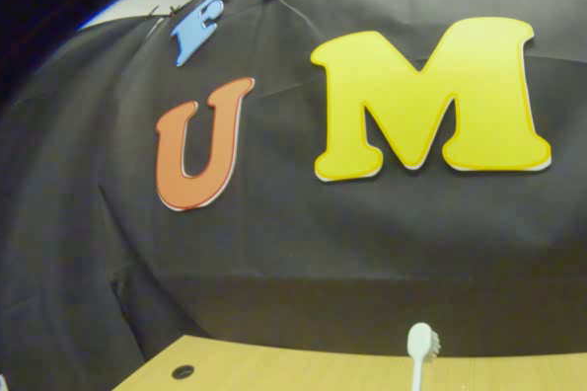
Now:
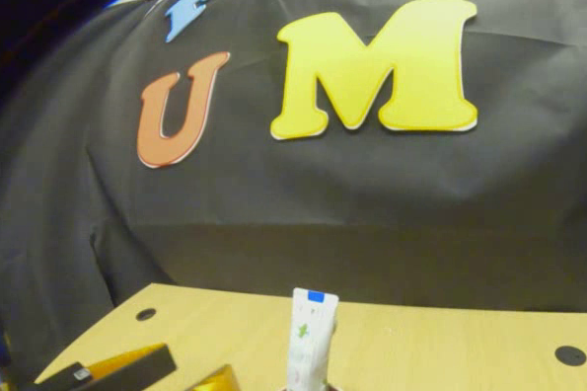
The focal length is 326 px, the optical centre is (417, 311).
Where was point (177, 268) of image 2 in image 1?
[211, 319]
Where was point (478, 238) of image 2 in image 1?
[554, 283]
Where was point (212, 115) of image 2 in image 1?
[241, 151]
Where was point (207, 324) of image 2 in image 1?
[257, 386]
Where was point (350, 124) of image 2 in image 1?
[410, 164]
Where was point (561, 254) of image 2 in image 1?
out of view
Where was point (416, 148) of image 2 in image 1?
[487, 190]
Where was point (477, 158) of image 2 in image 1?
[555, 200]
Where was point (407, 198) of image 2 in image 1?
[480, 245]
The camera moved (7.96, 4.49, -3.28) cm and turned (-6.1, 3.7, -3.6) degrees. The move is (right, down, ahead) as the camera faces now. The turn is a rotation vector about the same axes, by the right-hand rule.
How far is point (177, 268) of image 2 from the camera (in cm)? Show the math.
Same point in image 1: (211, 319)
Lens distortion: too large to triangulate
Depth by eye ≈ 58.1 cm
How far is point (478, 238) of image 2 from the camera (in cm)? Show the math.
Same point in image 1: (554, 283)
Lens distortion: too large to triangulate
Depth by eye ≈ 48.2 cm
